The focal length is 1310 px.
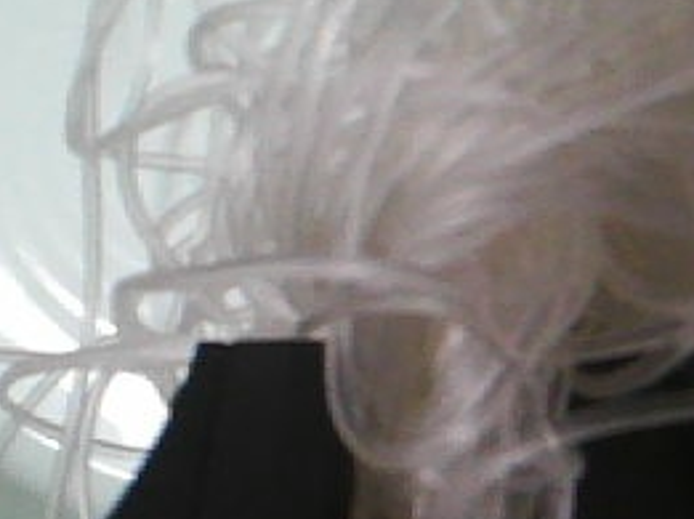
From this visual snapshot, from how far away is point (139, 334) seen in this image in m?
0.265

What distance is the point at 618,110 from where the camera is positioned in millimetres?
137

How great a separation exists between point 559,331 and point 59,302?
186mm

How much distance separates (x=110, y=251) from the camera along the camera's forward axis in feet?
0.925

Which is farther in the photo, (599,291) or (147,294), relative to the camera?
(147,294)

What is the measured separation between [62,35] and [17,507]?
0.325 feet

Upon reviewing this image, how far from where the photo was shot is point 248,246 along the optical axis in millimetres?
178

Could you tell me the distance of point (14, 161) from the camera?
11.34 inches

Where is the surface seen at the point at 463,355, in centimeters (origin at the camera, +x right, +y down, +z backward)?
(1.0, 0.8, -11.1)

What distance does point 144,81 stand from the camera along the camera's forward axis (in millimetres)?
284

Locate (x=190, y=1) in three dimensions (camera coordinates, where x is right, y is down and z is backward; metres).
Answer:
(-0.035, -0.057, -0.286)

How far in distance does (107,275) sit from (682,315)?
182mm

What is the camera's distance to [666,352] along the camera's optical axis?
108mm

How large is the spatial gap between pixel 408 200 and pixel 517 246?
0.014 metres

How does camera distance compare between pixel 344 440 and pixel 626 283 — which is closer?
pixel 344 440

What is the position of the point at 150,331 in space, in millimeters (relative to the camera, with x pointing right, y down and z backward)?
(-39, 14, -266)

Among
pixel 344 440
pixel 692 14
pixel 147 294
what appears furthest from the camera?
pixel 147 294

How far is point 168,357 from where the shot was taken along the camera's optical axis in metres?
0.257

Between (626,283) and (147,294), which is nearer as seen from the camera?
(626,283)

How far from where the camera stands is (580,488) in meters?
0.100

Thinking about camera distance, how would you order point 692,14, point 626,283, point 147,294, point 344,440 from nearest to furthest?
point 344,440 → point 626,283 → point 692,14 → point 147,294
